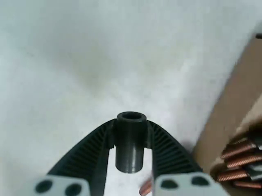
Query: The black cylindrical sleeve at column 131, row 143, length end to end (centimetres)? Just the number.
Result: 4.1
Query: To grasp the black cylindrical sleeve at column 131, row 143, what opening width is needed (centimetres)? Just the number.
Result: 1.9
Query: distance from camera to the black cylindrical sleeve at column 131, row 143 (centimetres)? Just the number.
Result: 11.7
